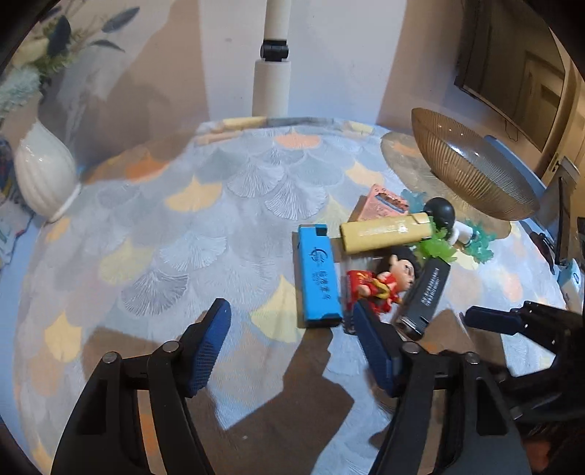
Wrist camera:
closest to cam between the surface at x=145, y=283 and the surface at x=363, y=151?
Answer: the surface at x=145, y=283
Give me the range from the camera to the surface at x=381, y=270. (Unit: inches)
Answer: 5.8 inches
The surface at x=445, y=218 and the surface at x=297, y=159: which one is nearer to the camera?
Answer: the surface at x=445, y=218
Estimate the distance that separates the surface at x=445, y=218 and the surface at x=381, y=270. (Unit: inches)
Answer: 3.9 inches
If you measured from the camera, would the surface at x=312, y=419 or the surface at x=229, y=69 be closer?
Answer: the surface at x=312, y=419
